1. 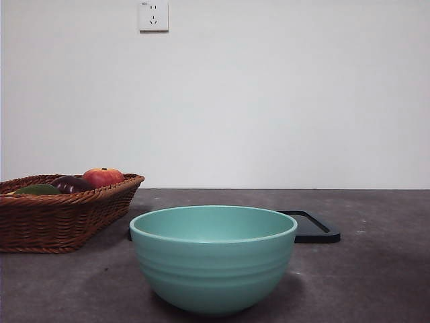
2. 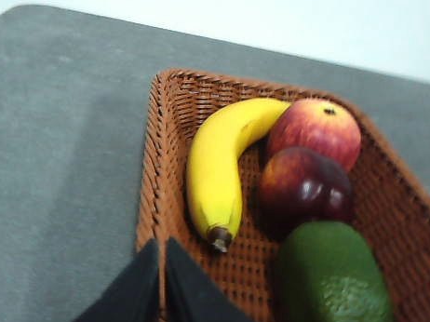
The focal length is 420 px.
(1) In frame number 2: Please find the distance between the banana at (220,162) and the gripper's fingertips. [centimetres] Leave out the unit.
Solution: 17.5
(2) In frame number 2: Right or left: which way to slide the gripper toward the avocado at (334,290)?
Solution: right
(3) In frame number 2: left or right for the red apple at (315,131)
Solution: right
